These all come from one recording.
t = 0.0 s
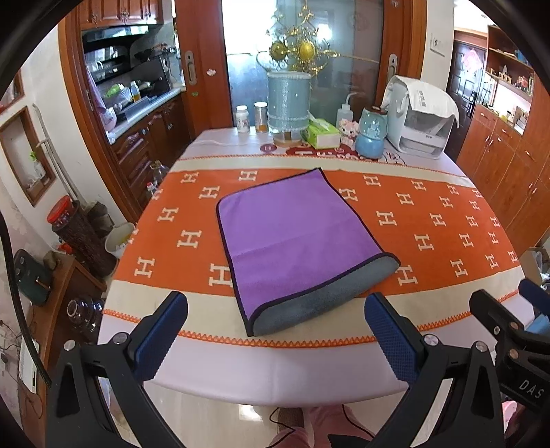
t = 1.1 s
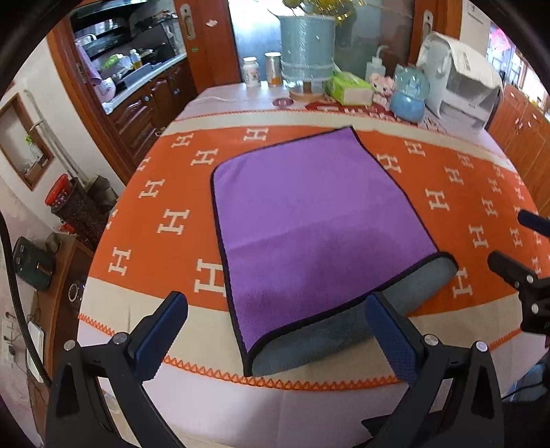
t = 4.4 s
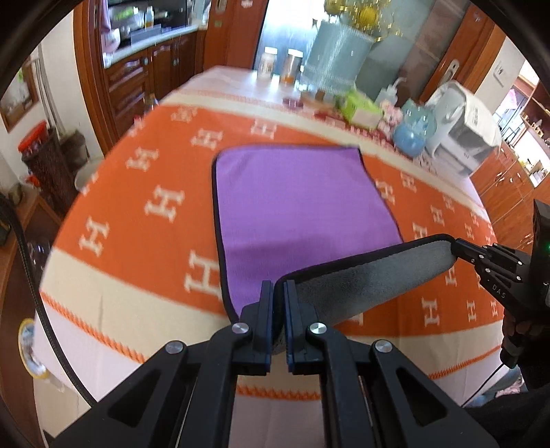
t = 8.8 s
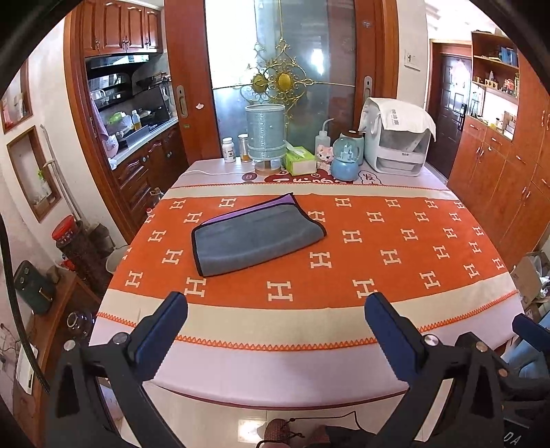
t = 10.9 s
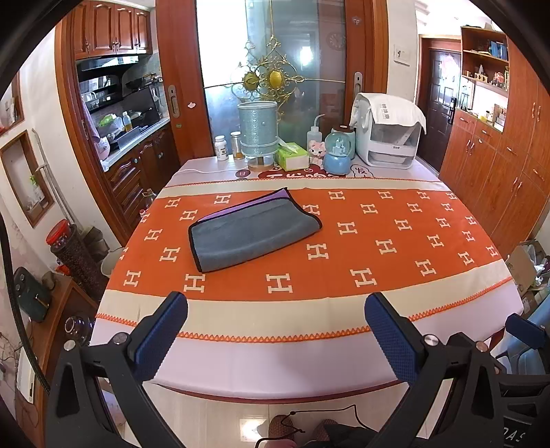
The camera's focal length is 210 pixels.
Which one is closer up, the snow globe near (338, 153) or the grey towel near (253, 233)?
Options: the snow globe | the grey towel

the grey towel

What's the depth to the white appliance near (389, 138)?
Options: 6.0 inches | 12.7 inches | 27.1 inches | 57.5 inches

27.1 inches

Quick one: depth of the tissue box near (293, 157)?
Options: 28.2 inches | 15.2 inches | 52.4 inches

28.2 inches

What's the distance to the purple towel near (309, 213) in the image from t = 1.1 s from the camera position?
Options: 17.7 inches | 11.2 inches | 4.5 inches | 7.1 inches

11.2 inches

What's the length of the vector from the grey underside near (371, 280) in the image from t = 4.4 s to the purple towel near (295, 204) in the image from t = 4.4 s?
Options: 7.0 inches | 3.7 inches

7.0 inches

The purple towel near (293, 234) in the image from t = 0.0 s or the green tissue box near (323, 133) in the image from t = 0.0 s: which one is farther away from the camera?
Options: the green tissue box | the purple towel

the green tissue box

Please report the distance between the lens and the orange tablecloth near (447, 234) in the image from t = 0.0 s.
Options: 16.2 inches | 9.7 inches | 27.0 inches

16.2 inches

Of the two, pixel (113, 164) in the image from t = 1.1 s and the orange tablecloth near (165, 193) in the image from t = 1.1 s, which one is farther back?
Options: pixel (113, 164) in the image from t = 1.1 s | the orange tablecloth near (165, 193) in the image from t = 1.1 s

pixel (113, 164) in the image from t = 1.1 s

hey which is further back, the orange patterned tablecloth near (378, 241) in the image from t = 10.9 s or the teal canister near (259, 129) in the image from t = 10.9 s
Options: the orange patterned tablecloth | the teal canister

the teal canister

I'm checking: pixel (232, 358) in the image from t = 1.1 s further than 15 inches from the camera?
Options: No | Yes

No

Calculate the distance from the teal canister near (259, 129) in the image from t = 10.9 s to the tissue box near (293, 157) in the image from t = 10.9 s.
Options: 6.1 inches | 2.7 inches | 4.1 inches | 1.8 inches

6.1 inches

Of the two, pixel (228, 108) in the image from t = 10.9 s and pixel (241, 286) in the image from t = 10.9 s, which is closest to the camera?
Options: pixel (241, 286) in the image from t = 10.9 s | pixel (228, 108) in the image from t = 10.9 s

pixel (241, 286) in the image from t = 10.9 s

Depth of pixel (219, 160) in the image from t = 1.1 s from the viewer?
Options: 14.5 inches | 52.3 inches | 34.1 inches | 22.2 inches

14.5 inches

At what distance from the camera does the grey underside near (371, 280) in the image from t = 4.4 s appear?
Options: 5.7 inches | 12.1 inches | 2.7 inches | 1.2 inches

5.7 inches

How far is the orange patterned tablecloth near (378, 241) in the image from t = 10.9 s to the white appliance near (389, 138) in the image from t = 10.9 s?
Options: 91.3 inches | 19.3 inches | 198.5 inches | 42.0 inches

19.3 inches

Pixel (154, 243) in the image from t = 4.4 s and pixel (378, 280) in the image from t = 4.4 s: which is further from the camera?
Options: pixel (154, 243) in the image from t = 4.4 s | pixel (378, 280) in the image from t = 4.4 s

pixel (154, 243) in the image from t = 4.4 s

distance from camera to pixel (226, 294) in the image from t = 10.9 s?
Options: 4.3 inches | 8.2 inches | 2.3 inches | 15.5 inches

15.5 inches

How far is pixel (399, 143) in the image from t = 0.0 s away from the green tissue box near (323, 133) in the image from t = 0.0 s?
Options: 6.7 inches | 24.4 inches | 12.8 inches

12.8 inches

